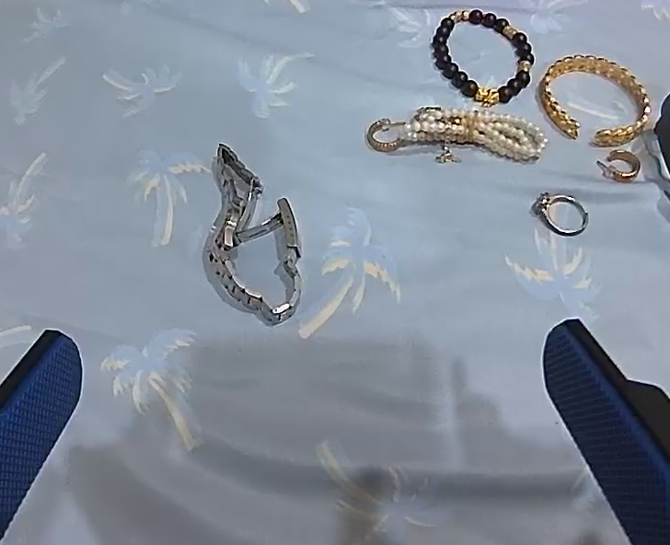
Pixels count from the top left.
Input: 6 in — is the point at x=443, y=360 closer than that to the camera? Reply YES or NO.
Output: NO
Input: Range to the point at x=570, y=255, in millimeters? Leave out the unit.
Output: 226
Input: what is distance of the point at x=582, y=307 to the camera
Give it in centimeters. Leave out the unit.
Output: 21.5
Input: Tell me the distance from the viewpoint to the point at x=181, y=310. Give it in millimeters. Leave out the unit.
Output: 233
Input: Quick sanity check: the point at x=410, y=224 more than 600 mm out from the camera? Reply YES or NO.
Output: NO
